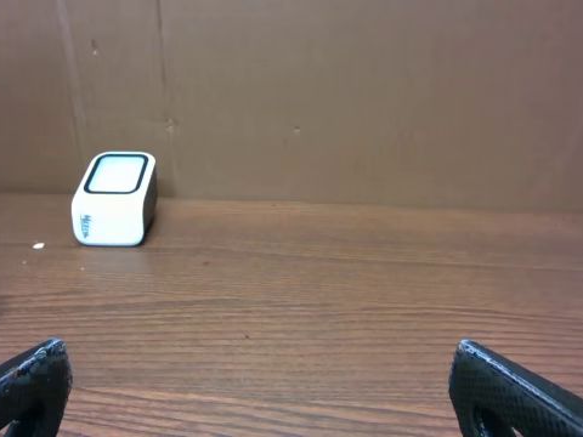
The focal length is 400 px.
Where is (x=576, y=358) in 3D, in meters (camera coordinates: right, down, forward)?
(0.247, 0.122, 0.363)

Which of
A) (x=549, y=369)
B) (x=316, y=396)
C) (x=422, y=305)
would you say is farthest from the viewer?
(x=422, y=305)

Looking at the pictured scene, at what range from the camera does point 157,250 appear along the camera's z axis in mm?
485

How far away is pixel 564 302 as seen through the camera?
437mm

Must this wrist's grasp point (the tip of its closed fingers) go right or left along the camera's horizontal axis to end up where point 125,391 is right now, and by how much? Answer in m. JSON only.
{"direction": "left", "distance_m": 0.120}

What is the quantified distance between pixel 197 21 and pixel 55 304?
0.403 m

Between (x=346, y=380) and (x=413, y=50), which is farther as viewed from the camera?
(x=413, y=50)

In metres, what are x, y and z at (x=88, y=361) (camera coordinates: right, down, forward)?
(-0.171, 0.121, 0.317)

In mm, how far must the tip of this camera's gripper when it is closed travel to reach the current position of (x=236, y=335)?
276

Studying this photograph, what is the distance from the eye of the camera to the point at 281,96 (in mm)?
575

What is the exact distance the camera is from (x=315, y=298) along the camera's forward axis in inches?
16.41

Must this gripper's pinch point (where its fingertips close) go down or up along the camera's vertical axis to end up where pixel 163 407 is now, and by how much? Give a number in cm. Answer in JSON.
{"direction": "down", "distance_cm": 10.6}

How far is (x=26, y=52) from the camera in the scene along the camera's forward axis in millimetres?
539

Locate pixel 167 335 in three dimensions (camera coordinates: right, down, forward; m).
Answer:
(-0.114, 0.107, 0.351)

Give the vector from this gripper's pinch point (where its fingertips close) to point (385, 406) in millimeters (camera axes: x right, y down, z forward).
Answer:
(78, 106, 207)

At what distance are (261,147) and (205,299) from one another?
0.933ft

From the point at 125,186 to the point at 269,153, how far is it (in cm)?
22.4

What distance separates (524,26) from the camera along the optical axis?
542 millimetres

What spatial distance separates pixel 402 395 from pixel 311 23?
462 millimetres

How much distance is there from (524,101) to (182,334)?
558 mm

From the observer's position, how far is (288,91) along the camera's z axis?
573mm

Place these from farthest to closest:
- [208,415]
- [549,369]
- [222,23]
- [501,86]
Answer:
1. [501,86]
2. [222,23]
3. [549,369]
4. [208,415]

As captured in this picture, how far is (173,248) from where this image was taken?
0.490 metres

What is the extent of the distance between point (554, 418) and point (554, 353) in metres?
0.365

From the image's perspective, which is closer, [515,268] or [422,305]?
[422,305]

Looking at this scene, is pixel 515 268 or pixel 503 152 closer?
pixel 515 268

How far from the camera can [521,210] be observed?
25.80 inches
